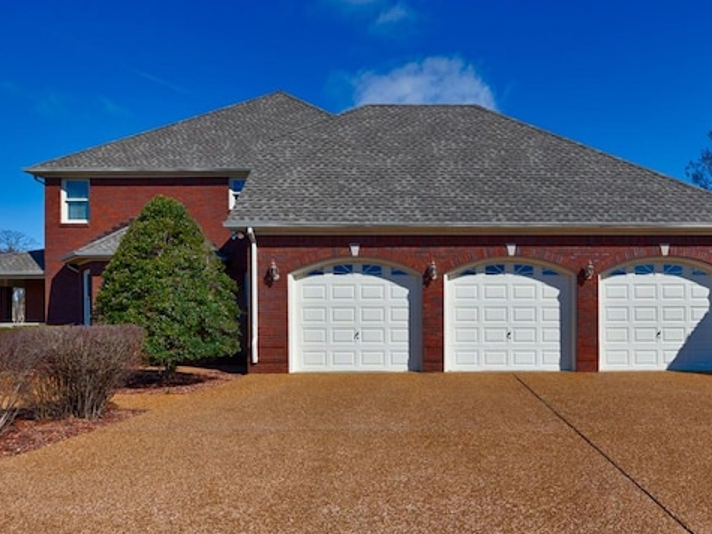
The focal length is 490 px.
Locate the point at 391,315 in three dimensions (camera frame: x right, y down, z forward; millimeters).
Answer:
(909, 1211, 11975)

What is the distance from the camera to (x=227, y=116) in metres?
19.5

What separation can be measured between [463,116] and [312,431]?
13211mm

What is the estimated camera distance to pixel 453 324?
11.8m

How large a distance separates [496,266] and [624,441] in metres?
6.47

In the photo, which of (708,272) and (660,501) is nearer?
(660,501)

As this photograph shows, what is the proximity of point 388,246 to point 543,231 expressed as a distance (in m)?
3.81

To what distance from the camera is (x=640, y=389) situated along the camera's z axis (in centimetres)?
921

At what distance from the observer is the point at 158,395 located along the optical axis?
9798 millimetres

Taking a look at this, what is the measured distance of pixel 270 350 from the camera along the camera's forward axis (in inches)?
466

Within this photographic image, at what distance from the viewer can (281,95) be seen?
2040 cm

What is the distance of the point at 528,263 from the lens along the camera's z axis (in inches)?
467

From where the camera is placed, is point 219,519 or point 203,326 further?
point 203,326

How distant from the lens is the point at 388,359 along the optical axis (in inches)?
468

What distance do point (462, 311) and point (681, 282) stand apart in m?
5.48

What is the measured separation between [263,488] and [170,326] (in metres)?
6.36

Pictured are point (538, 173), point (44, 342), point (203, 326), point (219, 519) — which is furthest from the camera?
point (538, 173)

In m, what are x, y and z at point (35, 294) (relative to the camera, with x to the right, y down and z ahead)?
(-12.38, 1.10, 19.66)

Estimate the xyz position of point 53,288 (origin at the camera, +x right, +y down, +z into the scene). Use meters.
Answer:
(-10.19, 0.76, 17.12)

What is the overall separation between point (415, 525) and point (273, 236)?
9.02 m

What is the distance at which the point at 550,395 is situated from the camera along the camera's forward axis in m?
8.81

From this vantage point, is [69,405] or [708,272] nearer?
[69,405]

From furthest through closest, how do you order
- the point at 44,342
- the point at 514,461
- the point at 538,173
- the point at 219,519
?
1. the point at 538,173
2. the point at 44,342
3. the point at 514,461
4. the point at 219,519
